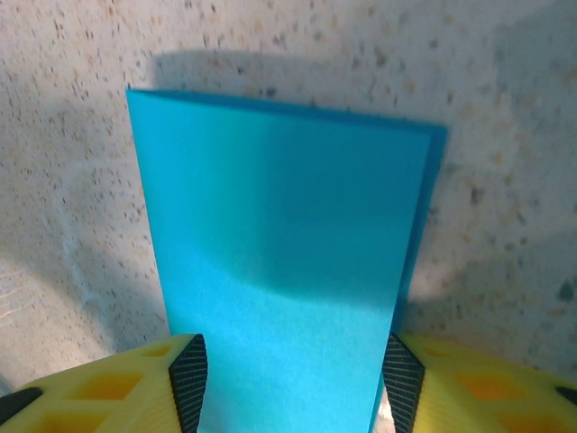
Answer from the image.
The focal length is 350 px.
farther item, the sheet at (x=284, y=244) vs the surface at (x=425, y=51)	the sheet at (x=284, y=244)
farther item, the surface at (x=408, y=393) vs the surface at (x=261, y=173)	the surface at (x=261, y=173)
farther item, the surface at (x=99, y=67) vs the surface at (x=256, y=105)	the surface at (x=99, y=67)
